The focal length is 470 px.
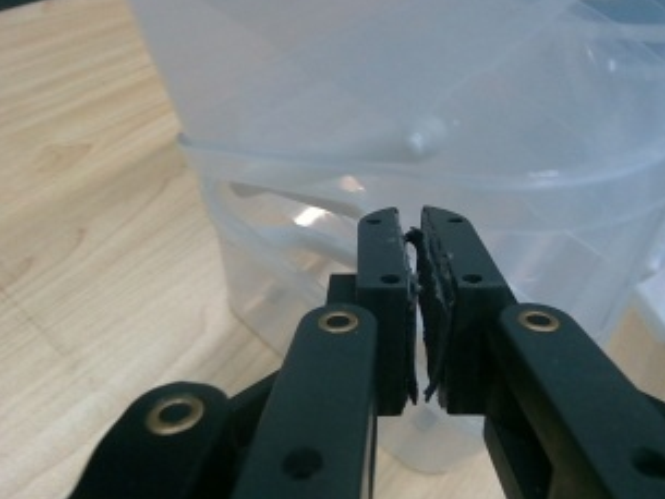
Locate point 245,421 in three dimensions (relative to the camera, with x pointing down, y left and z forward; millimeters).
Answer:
(25, 12, 68)

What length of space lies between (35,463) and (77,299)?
3.47 inches

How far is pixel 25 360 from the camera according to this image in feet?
0.853

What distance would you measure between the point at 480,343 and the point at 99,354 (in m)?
0.243

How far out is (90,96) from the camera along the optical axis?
382 millimetres

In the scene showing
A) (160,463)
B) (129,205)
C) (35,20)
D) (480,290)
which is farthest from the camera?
(35,20)

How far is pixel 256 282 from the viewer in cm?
29.8

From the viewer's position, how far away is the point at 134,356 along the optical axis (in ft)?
0.876

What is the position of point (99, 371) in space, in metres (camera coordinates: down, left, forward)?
(0.065, 0.123, 0.260)

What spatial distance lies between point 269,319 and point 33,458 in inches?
5.11

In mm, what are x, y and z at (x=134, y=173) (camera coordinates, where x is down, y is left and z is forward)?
(-53, 138, 343)

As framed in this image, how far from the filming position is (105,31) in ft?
1.422

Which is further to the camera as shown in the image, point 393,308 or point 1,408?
point 1,408

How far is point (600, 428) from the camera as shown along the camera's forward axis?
5.1 centimetres

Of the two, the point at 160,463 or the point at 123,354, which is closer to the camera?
the point at 160,463

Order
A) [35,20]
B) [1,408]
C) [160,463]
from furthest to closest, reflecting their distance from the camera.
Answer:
[35,20] → [1,408] → [160,463]

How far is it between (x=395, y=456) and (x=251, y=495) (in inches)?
8.73

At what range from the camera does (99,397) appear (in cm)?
25.2

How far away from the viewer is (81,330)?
0.272 meters

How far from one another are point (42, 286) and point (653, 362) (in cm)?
38.7

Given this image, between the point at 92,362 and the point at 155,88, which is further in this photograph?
the point at 155,88

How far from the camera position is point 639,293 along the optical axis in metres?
0.239

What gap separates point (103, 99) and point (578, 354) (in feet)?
1.330
